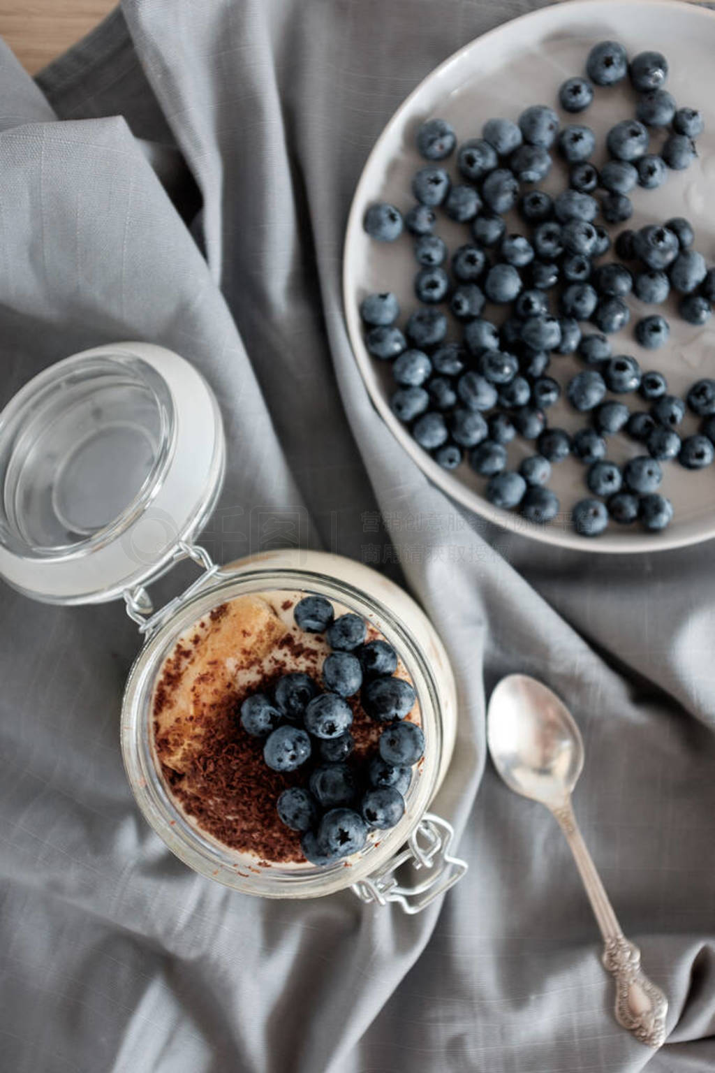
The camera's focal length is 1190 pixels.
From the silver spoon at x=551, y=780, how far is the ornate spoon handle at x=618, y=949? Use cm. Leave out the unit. 6.1
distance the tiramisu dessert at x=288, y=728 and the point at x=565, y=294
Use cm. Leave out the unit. 18.9
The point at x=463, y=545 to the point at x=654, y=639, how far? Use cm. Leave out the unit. 7.7
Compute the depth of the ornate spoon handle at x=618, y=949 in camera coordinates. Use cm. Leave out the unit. 41.4
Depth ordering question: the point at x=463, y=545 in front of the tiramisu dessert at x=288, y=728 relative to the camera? Nope
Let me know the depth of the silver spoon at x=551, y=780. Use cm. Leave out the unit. 43.4
